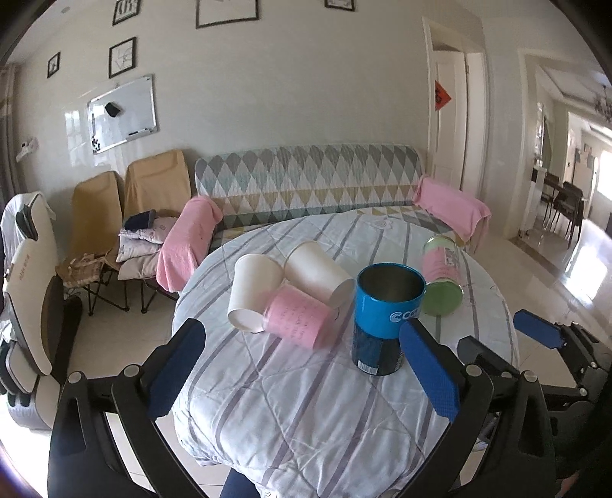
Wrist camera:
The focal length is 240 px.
Suppose the image is mirrored so that its left and right trade places. Is the green lid at [442, 282] then on the left or right side?
left
Reading the scene left to right like a line of text, which comes first, the green lid at [442, 282] or the pink cup at [297, 318]?
the pink cup
